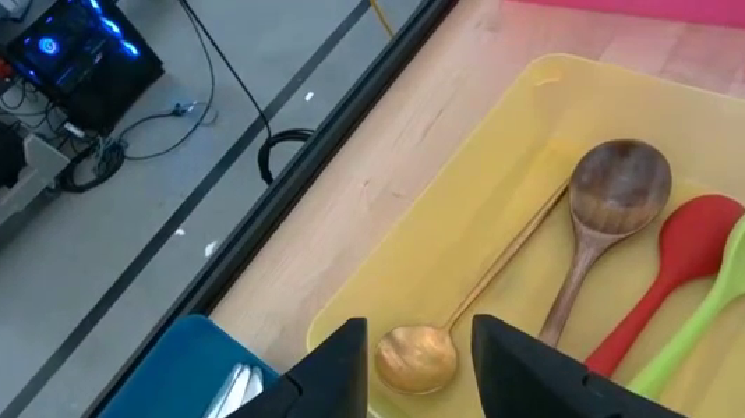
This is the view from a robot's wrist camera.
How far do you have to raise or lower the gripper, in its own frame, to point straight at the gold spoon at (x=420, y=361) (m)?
down by 0.098 metres
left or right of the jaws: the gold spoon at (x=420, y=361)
right
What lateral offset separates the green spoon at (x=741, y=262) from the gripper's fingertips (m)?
right by 0.192 metres
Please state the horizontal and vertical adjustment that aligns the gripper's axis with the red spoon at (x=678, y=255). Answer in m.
right by 0.163 metres, then down by 0.033 metres
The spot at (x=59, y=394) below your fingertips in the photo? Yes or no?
yes
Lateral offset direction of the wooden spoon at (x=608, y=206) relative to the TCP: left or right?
right
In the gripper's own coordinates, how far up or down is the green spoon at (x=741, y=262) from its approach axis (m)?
down by 0.033 metres
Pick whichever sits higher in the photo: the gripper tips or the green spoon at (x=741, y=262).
the green spoon at (x=741, y=262)
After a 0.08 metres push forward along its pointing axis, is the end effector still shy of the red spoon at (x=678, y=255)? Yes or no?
yes
